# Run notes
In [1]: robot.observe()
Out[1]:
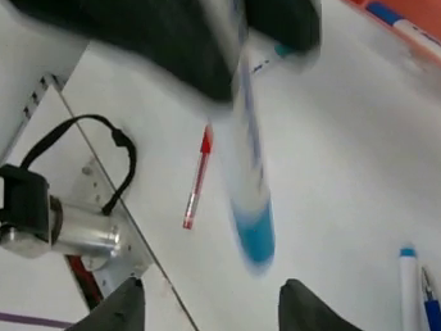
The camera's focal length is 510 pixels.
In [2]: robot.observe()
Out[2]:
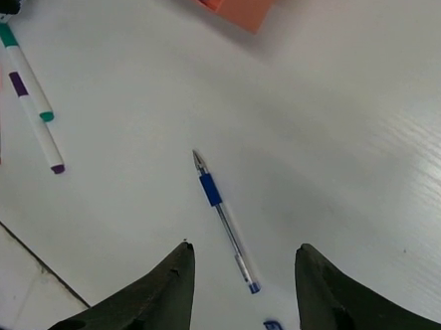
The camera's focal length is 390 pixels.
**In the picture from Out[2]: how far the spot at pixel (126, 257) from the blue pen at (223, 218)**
11.7 centimetres

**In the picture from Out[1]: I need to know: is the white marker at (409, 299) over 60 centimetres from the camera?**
no

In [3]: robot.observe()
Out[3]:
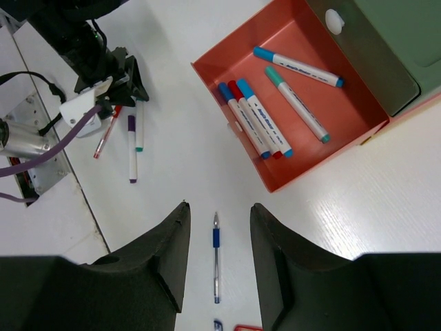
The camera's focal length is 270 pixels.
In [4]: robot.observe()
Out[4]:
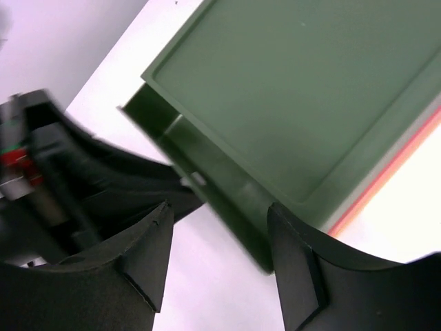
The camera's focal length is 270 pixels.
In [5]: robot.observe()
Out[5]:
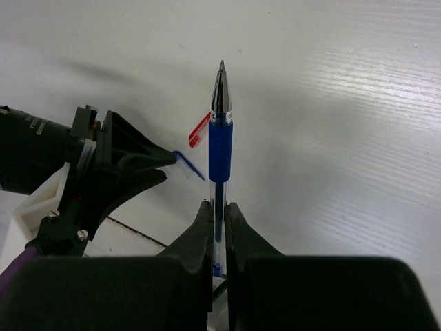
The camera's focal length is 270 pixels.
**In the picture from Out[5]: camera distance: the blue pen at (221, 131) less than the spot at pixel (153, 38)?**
yes

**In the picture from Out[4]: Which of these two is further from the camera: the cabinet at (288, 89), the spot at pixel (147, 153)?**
the spot at pixel (147, 153)

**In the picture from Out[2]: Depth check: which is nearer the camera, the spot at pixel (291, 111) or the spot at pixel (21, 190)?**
the spot at pixel (291, 111)

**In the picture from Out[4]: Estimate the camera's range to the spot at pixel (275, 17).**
19.0 centimetres

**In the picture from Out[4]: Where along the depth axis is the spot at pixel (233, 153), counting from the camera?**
17.2 centimetres

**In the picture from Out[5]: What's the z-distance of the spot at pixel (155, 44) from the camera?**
28.6 centimetres

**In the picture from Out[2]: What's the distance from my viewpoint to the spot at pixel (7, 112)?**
46.2 centimetres

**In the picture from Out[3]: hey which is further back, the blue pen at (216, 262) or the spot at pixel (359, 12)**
the blue pen at (216, 262)

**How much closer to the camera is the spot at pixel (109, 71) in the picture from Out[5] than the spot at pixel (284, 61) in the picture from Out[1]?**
19.4 centimetres

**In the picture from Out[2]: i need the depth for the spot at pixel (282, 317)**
32.7 centimetres

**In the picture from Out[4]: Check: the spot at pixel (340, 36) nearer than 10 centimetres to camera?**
no

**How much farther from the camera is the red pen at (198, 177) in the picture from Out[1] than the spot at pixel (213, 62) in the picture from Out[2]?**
19.6 centimetres

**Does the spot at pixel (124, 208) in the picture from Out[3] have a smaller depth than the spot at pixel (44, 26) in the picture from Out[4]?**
yes

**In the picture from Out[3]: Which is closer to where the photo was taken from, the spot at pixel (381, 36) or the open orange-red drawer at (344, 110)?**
the spot at pixel (381, 36)

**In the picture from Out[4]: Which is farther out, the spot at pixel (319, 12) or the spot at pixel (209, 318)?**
the spot at pixel (209, 318)

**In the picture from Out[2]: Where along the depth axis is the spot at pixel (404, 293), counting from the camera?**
28.5 centimetres

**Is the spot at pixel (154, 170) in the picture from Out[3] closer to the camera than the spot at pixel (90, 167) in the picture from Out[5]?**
no

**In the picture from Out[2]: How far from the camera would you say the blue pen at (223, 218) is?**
34.7 centimetres

